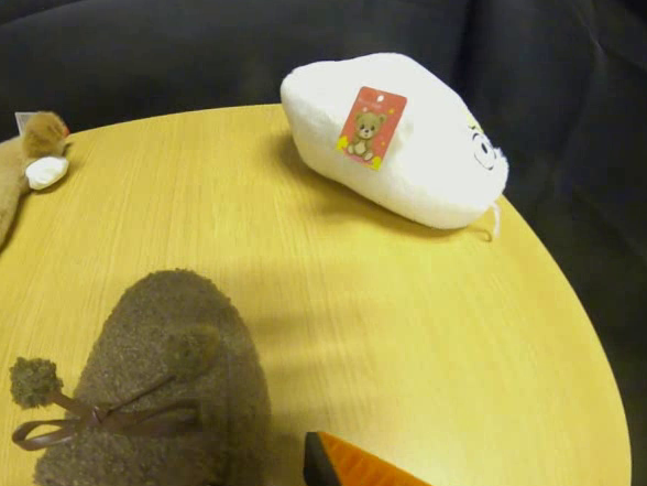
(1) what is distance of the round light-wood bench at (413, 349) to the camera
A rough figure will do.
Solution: roughly 20 centimetres
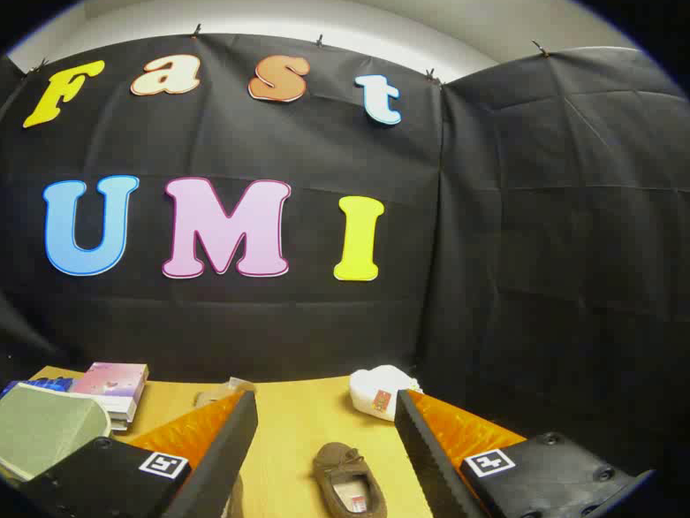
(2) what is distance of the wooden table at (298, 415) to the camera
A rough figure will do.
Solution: roughly 56 centimetres
